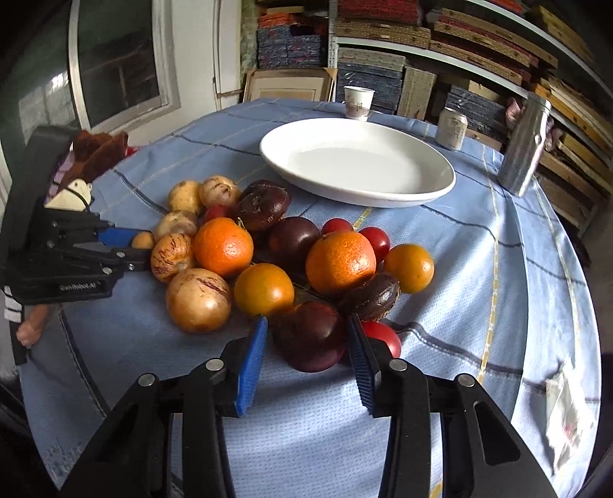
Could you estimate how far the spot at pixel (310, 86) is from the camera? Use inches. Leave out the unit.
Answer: 44.2
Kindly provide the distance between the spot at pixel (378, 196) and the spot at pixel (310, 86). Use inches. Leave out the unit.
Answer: 53.5
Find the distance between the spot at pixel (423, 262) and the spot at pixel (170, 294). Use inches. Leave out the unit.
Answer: 6.6
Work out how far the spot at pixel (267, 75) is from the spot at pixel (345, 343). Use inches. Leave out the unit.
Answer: 67.0
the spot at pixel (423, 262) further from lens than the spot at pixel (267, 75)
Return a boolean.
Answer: False
